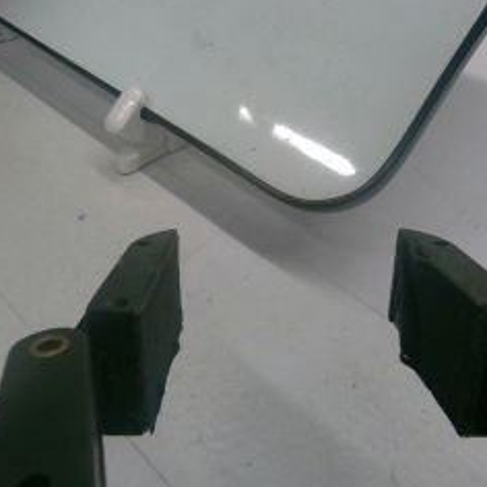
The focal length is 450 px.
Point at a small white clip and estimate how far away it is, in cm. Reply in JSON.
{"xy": [128, 110], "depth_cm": 19.5}
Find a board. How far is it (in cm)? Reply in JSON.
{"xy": [347, 186], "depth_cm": 15.7}
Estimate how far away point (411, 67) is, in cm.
15.3
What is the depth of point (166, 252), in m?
0.09
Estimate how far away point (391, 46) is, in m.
0.16
